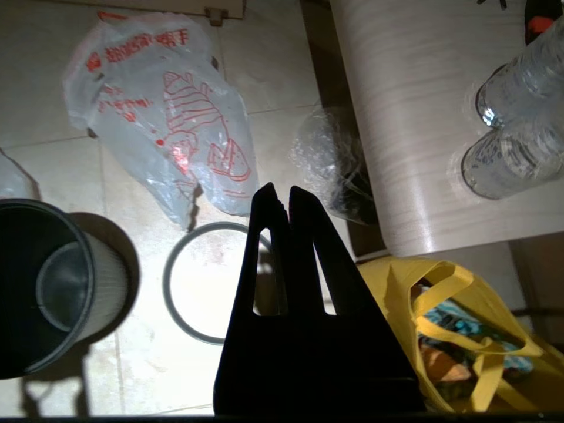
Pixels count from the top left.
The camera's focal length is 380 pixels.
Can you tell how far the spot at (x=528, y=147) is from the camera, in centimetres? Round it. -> Roughly 36 centimetres from the viewpoint.
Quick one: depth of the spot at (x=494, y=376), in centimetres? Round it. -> 50 centimetres from the camera.
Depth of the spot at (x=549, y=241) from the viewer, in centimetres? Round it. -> 79 centimetres.
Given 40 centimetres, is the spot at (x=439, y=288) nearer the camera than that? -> no
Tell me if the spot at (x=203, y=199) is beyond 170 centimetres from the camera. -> no
